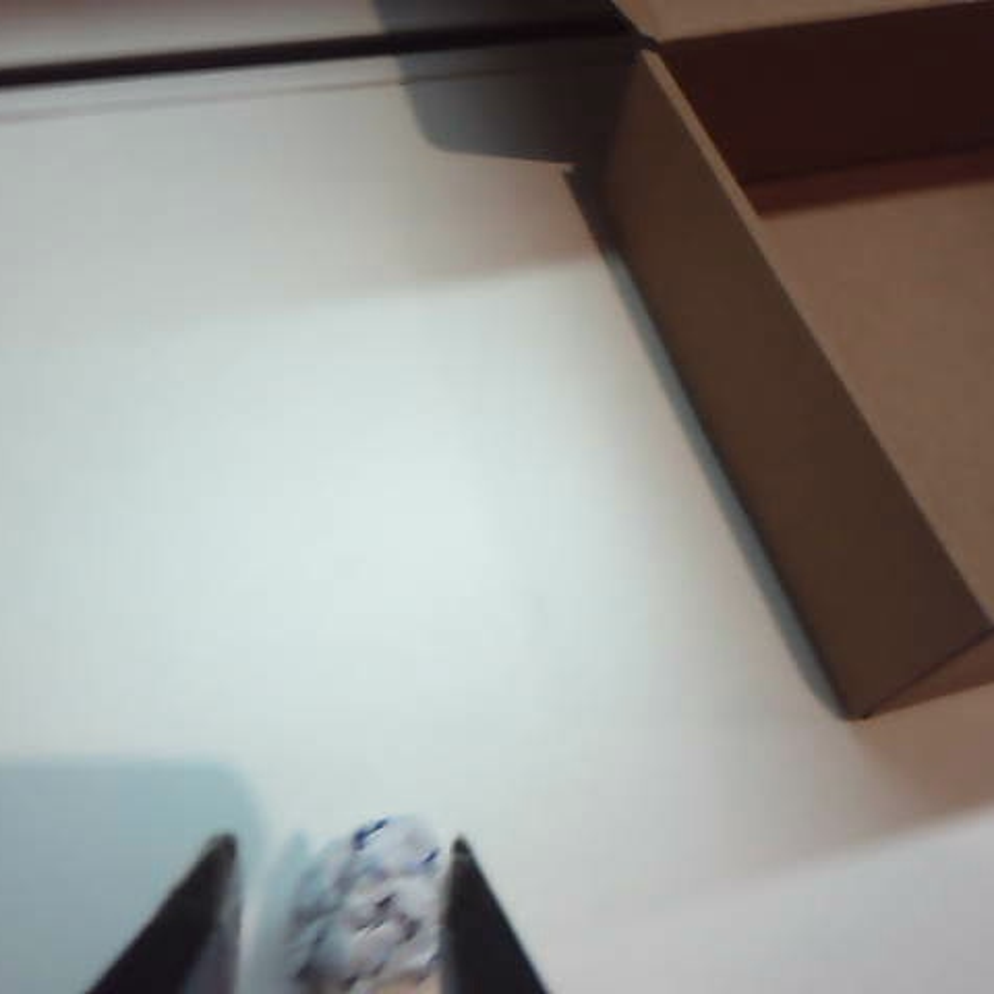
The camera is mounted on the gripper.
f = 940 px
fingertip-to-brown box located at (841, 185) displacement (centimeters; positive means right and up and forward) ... [15.4, 1.3, 29.1]
